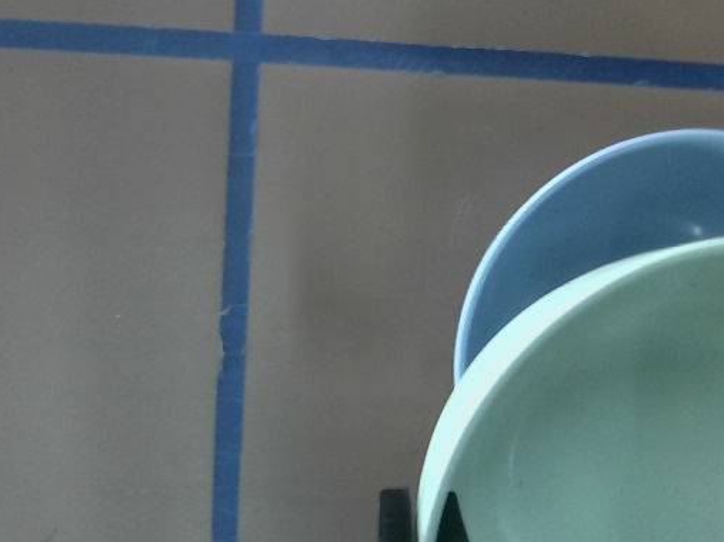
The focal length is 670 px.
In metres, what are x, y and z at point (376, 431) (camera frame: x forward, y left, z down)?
(0.267, -0.006, 0.065)

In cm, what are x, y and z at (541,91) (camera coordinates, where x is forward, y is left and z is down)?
(24.8, -6.6, -6.6)

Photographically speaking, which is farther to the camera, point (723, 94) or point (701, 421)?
point (723, 94)

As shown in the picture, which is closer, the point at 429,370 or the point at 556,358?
the point at 556,358

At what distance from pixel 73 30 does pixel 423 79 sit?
12.5cm

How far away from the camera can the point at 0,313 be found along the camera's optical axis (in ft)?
0.83

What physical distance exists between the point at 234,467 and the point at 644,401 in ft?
0.53

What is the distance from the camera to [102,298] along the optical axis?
25.5 cm

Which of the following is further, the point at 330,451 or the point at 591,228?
the point at 330,451

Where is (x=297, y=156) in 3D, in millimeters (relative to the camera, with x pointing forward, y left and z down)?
(249, 24, -42)

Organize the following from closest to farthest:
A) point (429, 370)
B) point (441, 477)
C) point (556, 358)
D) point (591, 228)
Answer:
point (441, 477)
point (556, 358)
point (591, 228)
point (429, 370)

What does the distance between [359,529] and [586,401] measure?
0.13 m

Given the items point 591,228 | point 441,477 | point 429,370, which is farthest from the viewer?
point 429,370

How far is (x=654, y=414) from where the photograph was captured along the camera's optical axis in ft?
0.61

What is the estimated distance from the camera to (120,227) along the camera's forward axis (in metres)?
0.25

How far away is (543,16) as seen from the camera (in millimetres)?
244

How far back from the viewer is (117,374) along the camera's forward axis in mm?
260

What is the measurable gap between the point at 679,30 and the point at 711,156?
0.165 ft

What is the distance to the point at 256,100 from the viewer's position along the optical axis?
245 millimetres

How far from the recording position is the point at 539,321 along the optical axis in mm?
156

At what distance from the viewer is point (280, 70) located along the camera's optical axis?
243 millimetres

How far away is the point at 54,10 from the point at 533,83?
0.17 meters

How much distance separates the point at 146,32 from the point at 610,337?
0.19 m
